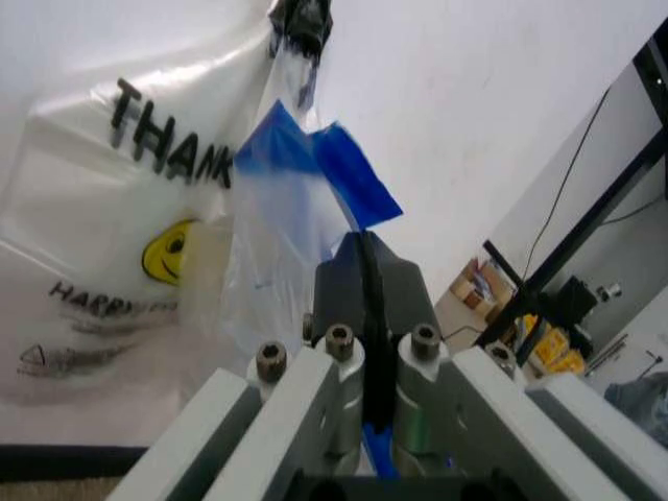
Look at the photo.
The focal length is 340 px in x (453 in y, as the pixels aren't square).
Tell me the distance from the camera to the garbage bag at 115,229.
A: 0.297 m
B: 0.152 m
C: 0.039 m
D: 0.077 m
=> A
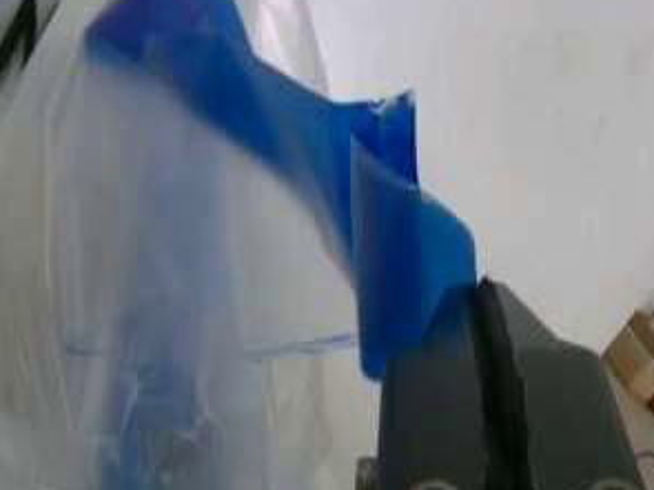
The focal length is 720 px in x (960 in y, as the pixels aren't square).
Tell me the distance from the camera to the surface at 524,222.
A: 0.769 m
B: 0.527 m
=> B
